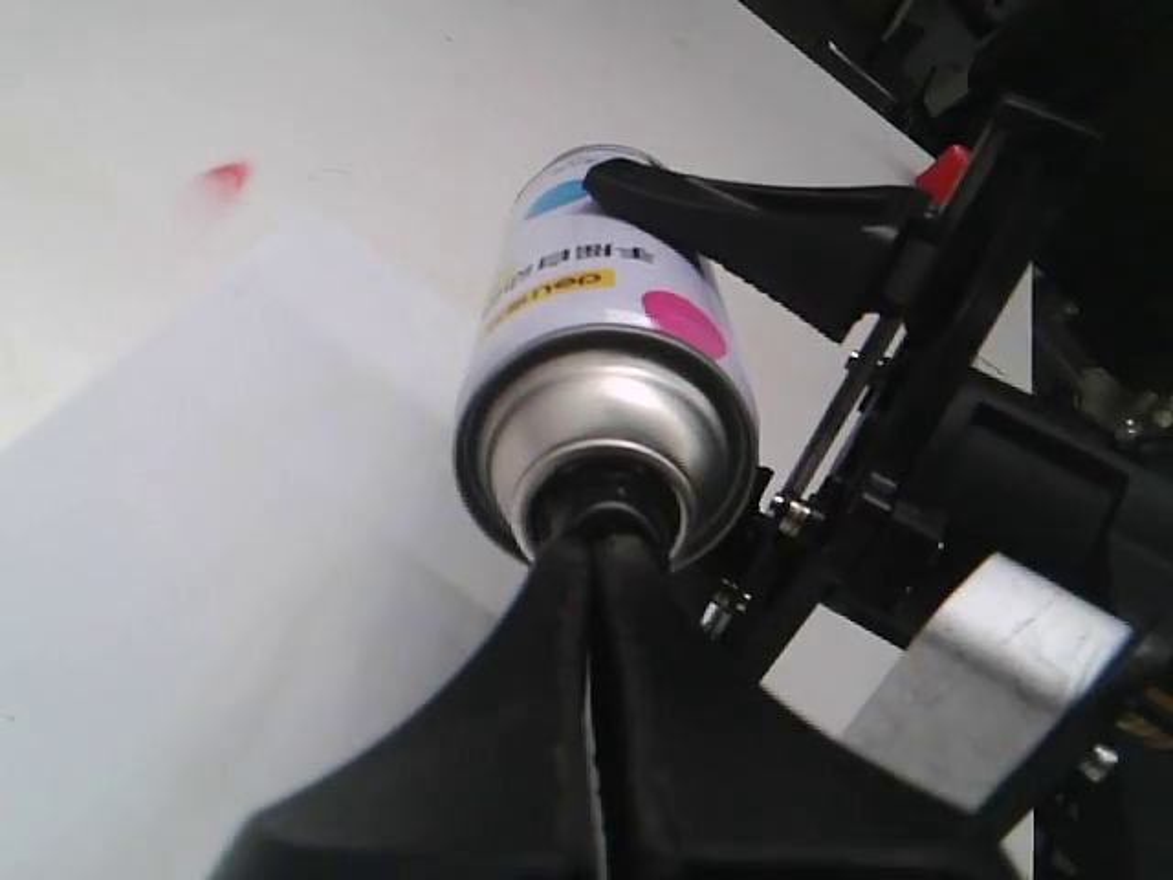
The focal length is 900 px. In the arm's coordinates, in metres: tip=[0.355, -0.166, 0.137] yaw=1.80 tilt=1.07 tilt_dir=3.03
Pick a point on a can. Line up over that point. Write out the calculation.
Can: pixel (613, 376)
Spot straight below the gripper: (258, 839)
Offset right in the image ≈ 0.003 m
Offset up in the image ≈ 0.042 m
Image right, in the arm's axes = (cos(yaw), sin(yaw)) = (cos(1.80), sin(1.80)) = (-0.227, 0.974)
Image up, in the arm's axes = (-sin(yaw), cos(yaw)) = (-0.974, -0.227)
Move = offset right × image right + offset up × image up = 0.003 × (-0.227, 0.974) + 0.042 × (-0.974, -0.227) = (-0.042, -0.007) m
New position = tip + move = (0.355, -0.166) + (-0.042, -0.007) = (0.313, -0.173) m
Length of the move = √((-0.042)² + (-0.007)²) = 0.043 m
Already lined up (within 0.02 m)? 0.043 ≥ 0.02, so no
